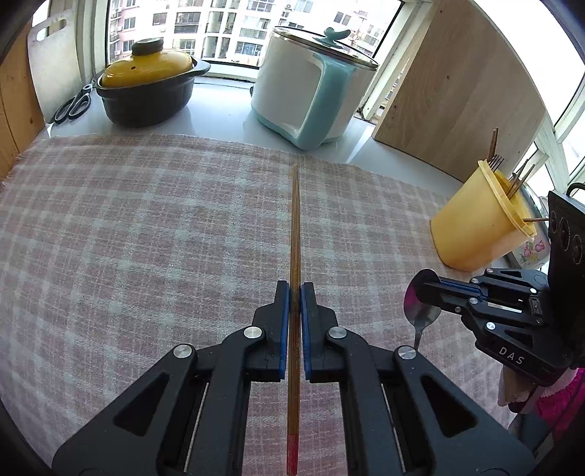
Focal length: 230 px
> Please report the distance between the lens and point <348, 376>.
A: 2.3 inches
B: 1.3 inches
A
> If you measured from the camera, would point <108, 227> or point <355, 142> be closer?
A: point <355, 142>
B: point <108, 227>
B
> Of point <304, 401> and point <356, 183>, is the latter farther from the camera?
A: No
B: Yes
B
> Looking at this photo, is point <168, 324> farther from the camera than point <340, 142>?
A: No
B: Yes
A
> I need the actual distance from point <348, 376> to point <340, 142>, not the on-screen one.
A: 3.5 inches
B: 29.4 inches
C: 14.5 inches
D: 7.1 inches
C
